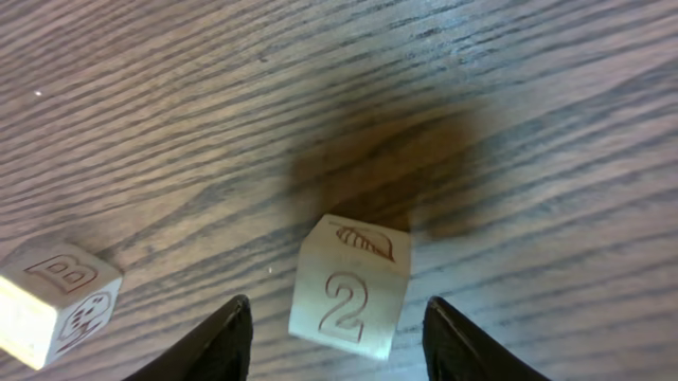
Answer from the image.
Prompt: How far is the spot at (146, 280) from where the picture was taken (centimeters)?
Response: approximately 14.5 cm

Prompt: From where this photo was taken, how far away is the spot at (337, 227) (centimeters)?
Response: approximately 10.8 cm

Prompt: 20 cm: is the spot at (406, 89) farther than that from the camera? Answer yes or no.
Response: no

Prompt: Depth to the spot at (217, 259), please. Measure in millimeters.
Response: approximately 135 mm

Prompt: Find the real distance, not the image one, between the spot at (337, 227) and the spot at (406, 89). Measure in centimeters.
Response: approximately 4.8 cm

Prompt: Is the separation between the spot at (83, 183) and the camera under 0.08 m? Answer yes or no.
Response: no

